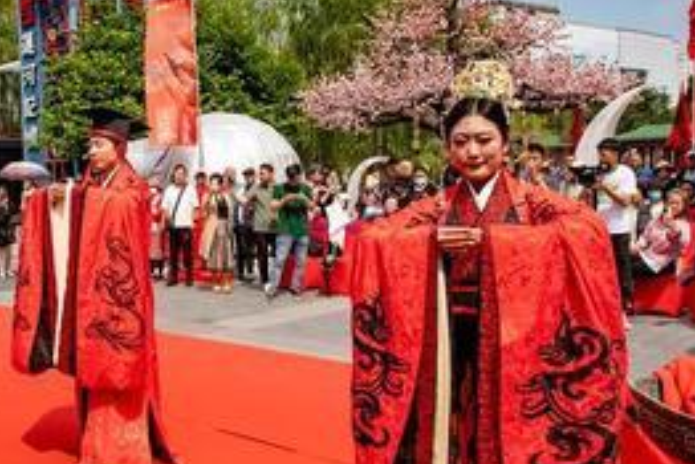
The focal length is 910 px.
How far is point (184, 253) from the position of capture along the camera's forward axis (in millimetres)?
12900

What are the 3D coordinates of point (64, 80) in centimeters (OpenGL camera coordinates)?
(-744, 400, -2324)

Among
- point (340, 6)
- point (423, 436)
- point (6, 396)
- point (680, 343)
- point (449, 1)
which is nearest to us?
point (423, 436)

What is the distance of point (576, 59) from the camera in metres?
26.1

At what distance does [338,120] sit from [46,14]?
11940mm

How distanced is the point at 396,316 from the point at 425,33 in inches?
814

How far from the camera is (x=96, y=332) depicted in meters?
4.06

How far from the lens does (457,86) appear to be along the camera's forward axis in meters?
2.95

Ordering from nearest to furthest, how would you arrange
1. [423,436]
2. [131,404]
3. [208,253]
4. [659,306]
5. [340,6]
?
[423,436] → [131,404] → [659,306] → [208,253] → [340,6]

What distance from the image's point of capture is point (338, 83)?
2478cm

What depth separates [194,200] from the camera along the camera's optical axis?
12.4 meters

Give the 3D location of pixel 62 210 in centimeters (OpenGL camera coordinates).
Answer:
(-142, 11, -437)

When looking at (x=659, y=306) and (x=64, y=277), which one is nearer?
(x=64, y=277)

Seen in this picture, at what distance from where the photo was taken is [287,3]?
33.9 m

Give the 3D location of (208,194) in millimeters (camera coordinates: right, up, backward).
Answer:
(-1924, 511, -12342)

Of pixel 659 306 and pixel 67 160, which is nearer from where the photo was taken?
pixel 659 306

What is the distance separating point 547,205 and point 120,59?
22007 mm

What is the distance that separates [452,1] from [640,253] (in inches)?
518

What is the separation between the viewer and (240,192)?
42.9 ft

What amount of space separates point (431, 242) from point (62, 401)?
3.98 meters

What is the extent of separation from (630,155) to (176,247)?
19.7 feet

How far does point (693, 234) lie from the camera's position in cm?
918

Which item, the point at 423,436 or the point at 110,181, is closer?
the point at 423,436
